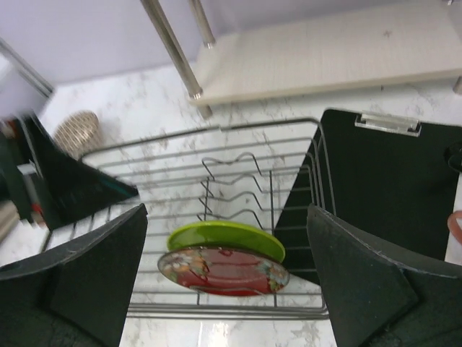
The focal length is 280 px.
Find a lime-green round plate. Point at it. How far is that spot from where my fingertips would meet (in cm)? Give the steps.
Where the fingertips would meet: pixel (226, 213), depth: about 14.9 cm
Lime-green round plate: pixel (238, 235), depth: about 30.8 cm
Ahead = object depth - fingertip depth = 30.8 - 14.9 = 15.9 cm
Right of the fingertips: about 1.2 cm
Down from the fingertips: about 4.6 cm
Distance = sqrt(ahead^2 + right^2 + down^2) = sqrt(15.9^2 + 1.2^2 + 4.6^2) = 16.6 cm
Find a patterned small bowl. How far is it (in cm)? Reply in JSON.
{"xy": [77, 136], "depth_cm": 63.5}
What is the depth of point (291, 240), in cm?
41.9
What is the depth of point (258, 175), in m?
0.496
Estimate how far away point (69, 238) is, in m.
0.544
